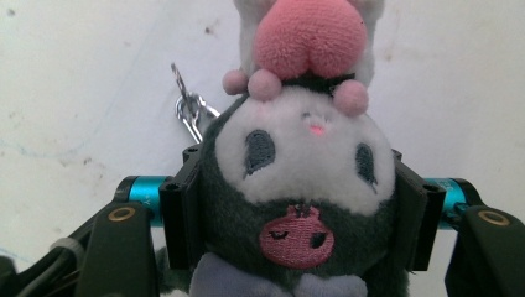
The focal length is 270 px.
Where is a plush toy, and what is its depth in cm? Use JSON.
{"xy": [297, 202], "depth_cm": 5.7}
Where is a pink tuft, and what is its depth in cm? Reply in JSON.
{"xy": [351, 95], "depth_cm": 6.2}
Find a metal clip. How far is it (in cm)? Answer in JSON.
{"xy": [193, 110], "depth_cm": 16.5}
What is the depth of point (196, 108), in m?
0.165
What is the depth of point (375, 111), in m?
0.157
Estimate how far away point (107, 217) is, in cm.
6.3
